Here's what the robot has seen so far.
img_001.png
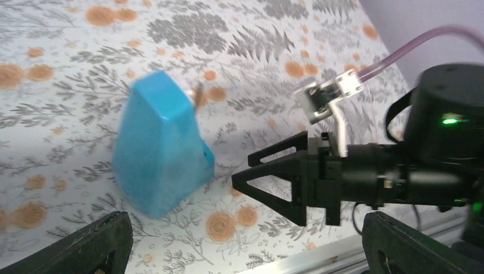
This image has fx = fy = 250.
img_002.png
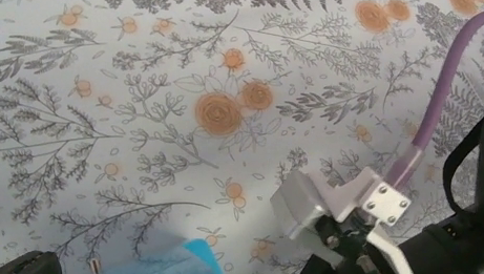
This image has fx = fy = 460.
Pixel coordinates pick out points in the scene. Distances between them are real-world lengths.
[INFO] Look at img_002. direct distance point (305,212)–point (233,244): 14 cm.
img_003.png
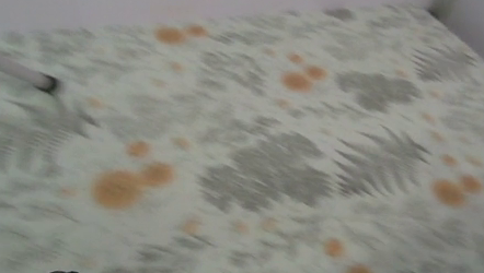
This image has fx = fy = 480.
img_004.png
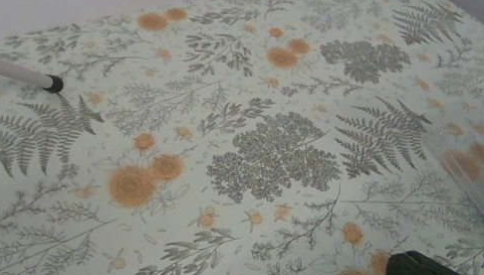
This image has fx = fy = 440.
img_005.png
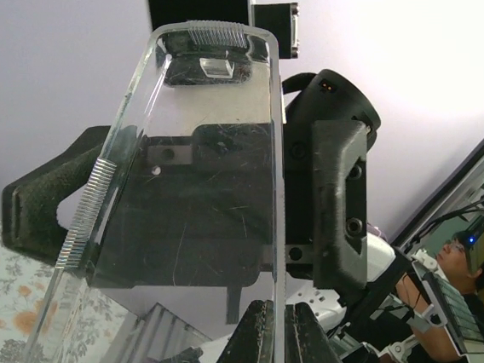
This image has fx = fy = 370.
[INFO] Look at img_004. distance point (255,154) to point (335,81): 17 cm.
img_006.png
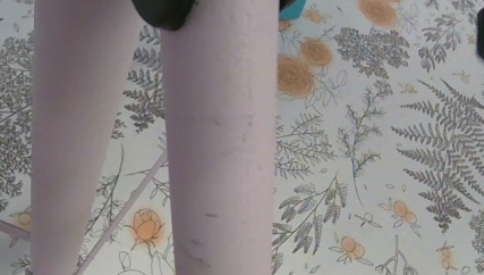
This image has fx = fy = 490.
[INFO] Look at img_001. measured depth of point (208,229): 33 cm.
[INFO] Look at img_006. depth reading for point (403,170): 38 cm.
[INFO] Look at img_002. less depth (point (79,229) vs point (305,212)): Point (305,212).
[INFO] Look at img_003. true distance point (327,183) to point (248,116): 13 cm.
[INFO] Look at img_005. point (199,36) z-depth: 16 cm.
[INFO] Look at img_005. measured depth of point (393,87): 65 cm.
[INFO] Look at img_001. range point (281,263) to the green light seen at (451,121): 26 cm.
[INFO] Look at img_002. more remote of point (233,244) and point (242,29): Point (242,29).
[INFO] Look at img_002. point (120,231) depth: 33 cm.
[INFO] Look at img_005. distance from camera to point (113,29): 65 cm.
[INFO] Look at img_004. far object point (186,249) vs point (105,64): Point (105,64).
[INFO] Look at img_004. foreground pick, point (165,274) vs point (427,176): Point (165,274).
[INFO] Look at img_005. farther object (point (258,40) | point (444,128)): Point (444,128).
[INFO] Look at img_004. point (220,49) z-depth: 57 cm.
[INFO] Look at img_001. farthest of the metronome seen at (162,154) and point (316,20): Point (316,20).
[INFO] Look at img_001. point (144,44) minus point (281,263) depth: 9 cm.
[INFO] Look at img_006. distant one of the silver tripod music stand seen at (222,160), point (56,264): Point (56,264).
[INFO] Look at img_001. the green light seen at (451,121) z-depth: 16 cm.
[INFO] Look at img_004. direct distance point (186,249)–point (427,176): 28 cm.
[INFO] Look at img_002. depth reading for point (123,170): 34 cm.
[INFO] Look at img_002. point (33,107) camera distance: 34 cm.
